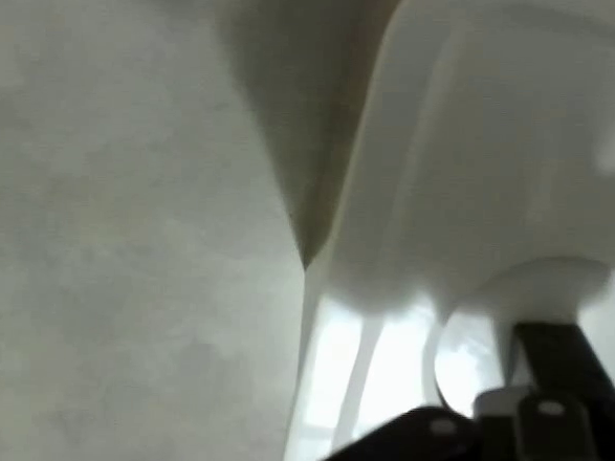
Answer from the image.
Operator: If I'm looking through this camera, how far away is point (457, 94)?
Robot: 14.5cm
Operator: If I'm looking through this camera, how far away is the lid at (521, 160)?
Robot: 15.0cm
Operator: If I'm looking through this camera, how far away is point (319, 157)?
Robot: 31.5cm
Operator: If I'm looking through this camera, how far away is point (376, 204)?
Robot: 15.3cm
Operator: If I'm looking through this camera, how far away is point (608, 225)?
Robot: 15.3cm
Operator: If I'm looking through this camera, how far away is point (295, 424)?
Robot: 17.1cm
